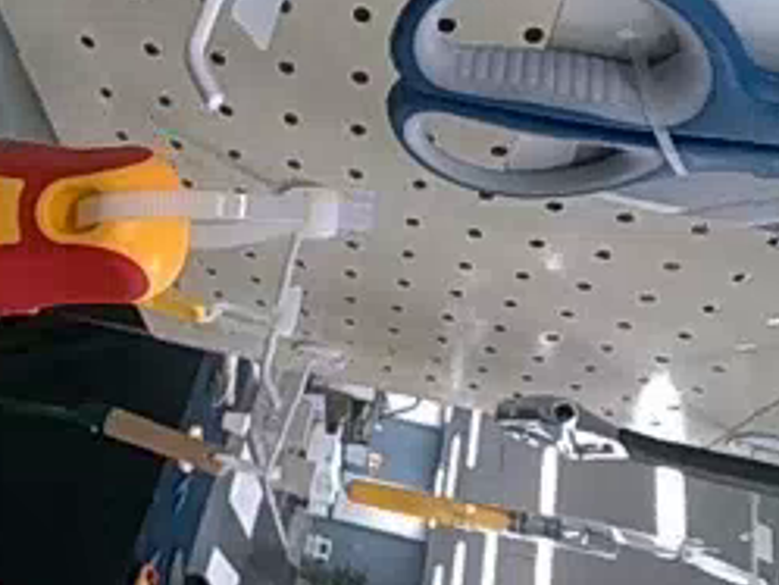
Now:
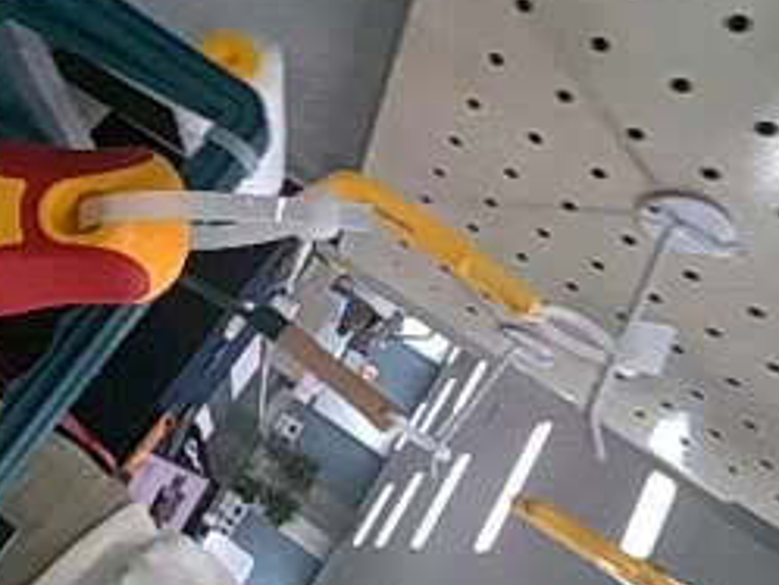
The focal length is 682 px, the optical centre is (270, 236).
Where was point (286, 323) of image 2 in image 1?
[110, 411]
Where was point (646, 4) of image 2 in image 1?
[164, 66]
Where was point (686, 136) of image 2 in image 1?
[258, 143]
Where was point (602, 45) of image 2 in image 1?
[169, 101]
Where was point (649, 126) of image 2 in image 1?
[235, 146]
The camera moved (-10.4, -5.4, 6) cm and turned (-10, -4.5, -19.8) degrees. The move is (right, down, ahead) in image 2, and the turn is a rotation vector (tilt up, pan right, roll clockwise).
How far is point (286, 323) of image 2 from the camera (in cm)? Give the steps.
Same point in image 1: (110, 411)
Lens distortion: small
Corrected for the turn = (110, 411) rotated by (10, 4.5, 19.8) degrees = (140, 236)
Parallax in x = 140 − 286 = -146 px
Pixels from centre = 140 − 270 = -130 px
Depth = (focal length × move right − pixels from centre × move ahead) ÷ parallax = (682 × (-10.4) − (-130) × 6) ÷ (-146) = (-7092.8 − (-780)) ÷ (-146) = -6312.8 ÷ (-146) = 43.2 cm
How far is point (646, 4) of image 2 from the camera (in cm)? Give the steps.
Same point in image 1: (164, 66)
Lens distortion: small
Corrected for the turn = (164, 66) rotated by (10, 4.5, 19.8) degrees = (301, -83)
Parallax in x = 301 − 646 = -345 px
Pixels from centre = 301 − 270 = 31 px
Depth = (focal length × move right − pixels from centre × move ahead) ÷ parallax = (682 × (-10.4) − 31 × 6) ÷ (-345) = (-7092.8 − 186) ÷ (-345) = -7278.8 ÷ (-345) = 21.1 cm
